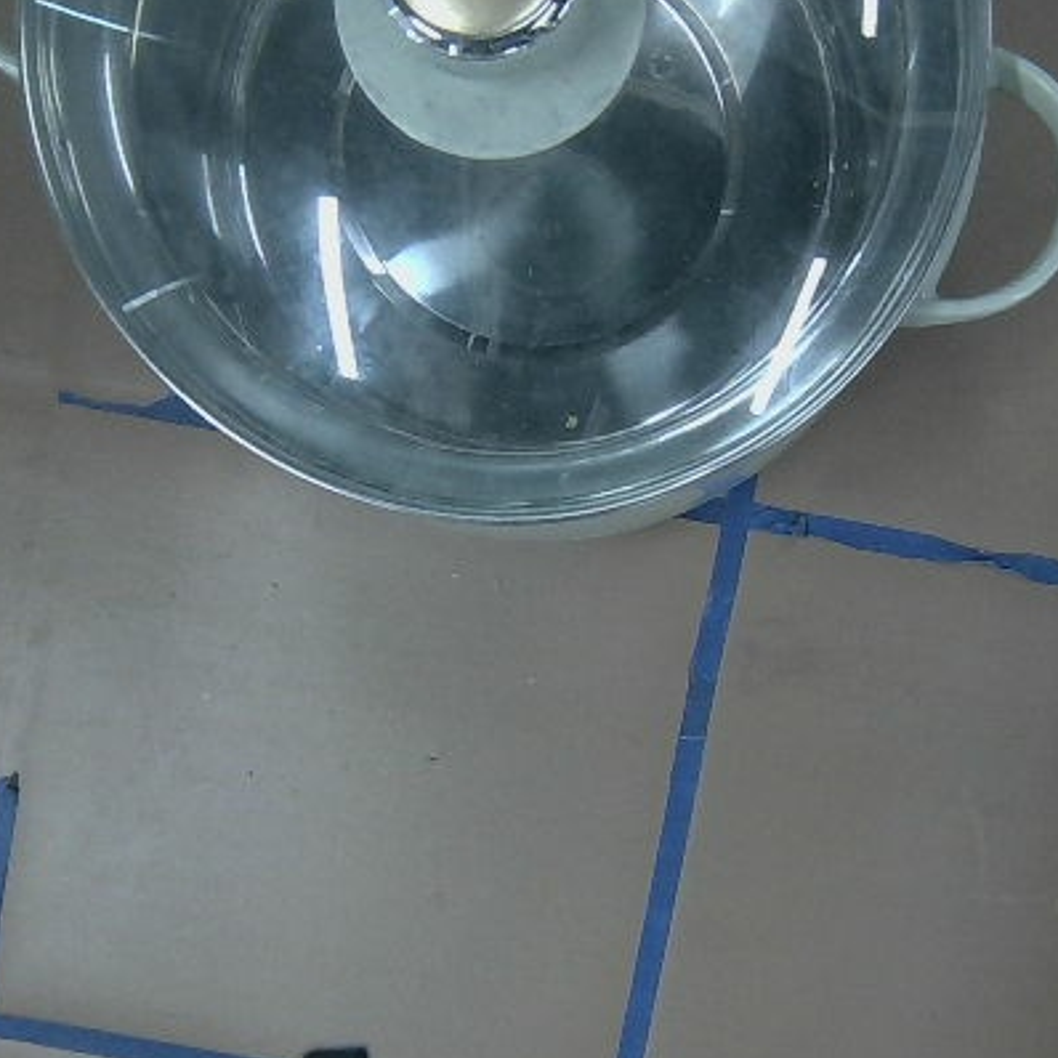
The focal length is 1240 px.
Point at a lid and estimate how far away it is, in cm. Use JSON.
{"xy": [487, 251], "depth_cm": 40.9}
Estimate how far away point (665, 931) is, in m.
0.462
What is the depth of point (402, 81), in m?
0.273
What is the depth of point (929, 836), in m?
0.460
